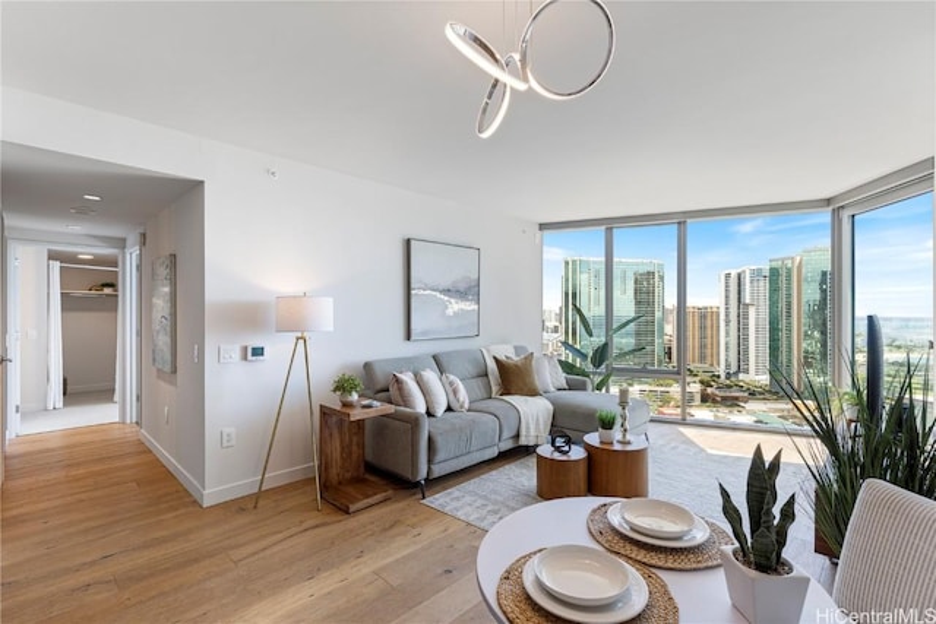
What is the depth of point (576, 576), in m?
1.073
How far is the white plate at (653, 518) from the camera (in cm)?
135.8
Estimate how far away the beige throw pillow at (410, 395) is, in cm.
351.0
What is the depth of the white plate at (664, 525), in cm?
127.6
